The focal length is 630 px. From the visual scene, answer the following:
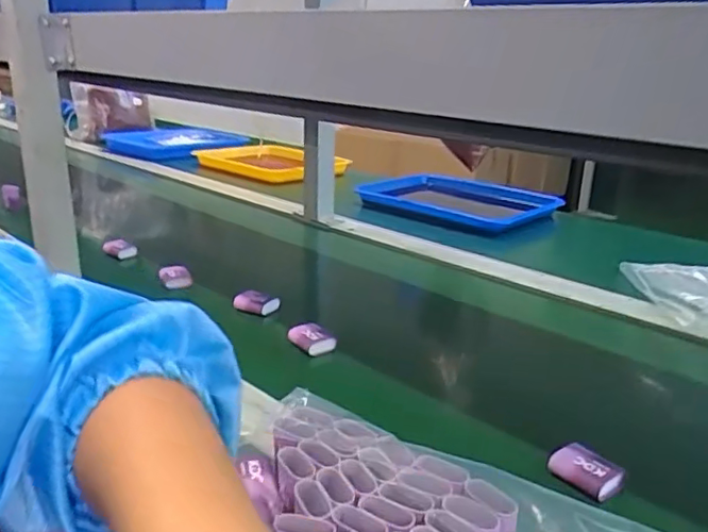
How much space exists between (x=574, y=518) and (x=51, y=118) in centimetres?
68.0

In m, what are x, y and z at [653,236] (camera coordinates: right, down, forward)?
(0.505, -0.049, 1.071)

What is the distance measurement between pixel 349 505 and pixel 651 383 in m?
0.498

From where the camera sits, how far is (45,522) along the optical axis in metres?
0.292

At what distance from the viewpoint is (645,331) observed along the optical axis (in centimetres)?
70.7

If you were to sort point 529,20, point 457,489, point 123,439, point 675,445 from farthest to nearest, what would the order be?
point 675,445 > point 457,489 > point 529,20 > point 123,439

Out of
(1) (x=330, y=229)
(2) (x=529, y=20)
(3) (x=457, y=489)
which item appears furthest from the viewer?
(1) (x=330, y=229)

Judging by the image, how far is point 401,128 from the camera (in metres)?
0.449

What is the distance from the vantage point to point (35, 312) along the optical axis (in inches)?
10.62

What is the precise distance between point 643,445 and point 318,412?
52.8 cm

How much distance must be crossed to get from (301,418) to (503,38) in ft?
0.907

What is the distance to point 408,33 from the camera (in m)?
0.405

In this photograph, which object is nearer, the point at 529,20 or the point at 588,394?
the point at 529,20

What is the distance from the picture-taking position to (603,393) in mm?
785

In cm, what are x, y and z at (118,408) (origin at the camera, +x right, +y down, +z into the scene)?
(-9.8, 5.9, 26.5)

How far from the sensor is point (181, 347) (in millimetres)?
298

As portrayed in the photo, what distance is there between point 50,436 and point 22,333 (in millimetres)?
44

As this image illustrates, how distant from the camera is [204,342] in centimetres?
31.1

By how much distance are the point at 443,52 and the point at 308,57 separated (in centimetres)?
13.3

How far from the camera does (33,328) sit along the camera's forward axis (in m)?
0.265

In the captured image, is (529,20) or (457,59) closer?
(529,20)

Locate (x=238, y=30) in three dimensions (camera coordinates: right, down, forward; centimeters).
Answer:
(-9.4, -19.3, 51.9)

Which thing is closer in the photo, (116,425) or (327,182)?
(116,425)
